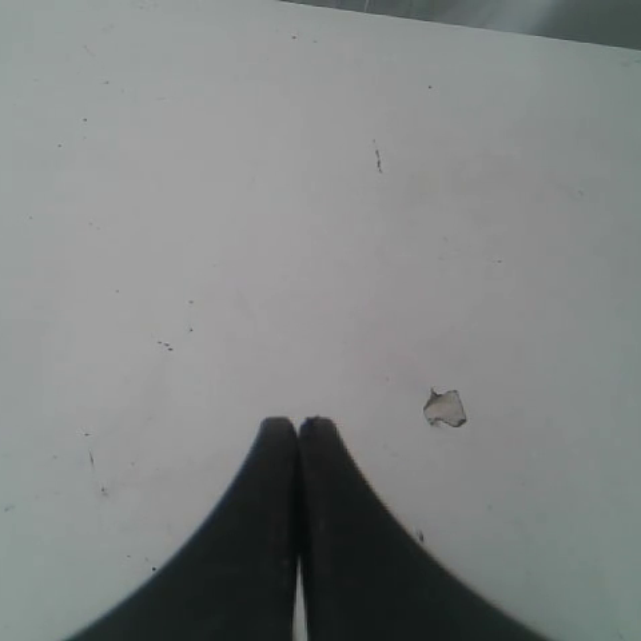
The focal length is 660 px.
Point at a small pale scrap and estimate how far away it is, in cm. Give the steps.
Pixel: (446, 407)
Edges: (423, 407), (463, 409)
Size in pixels = √((463 - 423)² + (409 - 407)²) = 40 px
True size ≈ 1.9 cm
Distance from the camera = focal length × true size / size in pixels = 660 × 1.9 / 40 = 31.4 cm
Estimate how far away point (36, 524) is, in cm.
24.4
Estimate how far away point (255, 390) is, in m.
0.301
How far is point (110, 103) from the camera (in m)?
0.446
